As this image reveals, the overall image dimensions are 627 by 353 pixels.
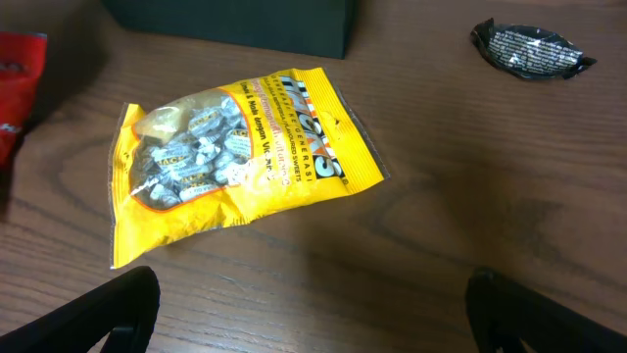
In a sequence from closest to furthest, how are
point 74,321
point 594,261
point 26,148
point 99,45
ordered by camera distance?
point 74,321 → point 594,261 → point 26,148 → point 99,45

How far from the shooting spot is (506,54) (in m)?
0.230

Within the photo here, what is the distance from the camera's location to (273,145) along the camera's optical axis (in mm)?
188

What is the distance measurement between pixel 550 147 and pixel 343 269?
16.5 cm

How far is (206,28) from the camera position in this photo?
25.3 cm

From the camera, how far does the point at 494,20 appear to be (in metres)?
0.262

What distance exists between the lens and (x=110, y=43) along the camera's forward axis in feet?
0.909

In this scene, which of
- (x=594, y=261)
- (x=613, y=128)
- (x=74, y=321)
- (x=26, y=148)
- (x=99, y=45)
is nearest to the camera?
(x=74, y=321)

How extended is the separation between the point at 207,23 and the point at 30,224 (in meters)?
0.192

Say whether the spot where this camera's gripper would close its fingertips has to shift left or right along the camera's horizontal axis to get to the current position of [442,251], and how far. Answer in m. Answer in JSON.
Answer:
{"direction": "right", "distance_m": 0.082}

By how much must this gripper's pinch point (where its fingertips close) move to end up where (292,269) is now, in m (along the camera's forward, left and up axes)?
(0.102, 0.011, -0.023)

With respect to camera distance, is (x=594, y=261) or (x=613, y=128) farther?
(x=613, y=128)

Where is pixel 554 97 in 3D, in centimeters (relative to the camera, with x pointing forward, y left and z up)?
(23.1, -17.9, 5.7)

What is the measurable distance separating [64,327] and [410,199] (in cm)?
18.7

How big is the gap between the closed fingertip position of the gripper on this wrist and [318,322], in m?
0.103

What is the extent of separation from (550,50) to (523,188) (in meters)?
0.101

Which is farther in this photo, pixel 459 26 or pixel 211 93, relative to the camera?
pixel 459 26

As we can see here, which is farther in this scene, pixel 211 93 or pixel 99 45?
pixel 99 45

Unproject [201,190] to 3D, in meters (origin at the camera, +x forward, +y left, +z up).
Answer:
(0.186, 0.064, -0.009)

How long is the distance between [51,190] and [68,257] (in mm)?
54

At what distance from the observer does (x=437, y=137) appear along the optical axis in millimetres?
225

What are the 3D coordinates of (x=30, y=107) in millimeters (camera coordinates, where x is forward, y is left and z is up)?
(236, 210, 51)

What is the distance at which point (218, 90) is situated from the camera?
8.15 inches

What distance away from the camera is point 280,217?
0.688 feet

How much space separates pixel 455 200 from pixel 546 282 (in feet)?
0.223

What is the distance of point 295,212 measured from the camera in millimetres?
210

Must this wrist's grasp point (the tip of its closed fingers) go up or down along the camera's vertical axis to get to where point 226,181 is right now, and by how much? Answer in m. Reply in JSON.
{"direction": "up", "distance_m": 0.031}
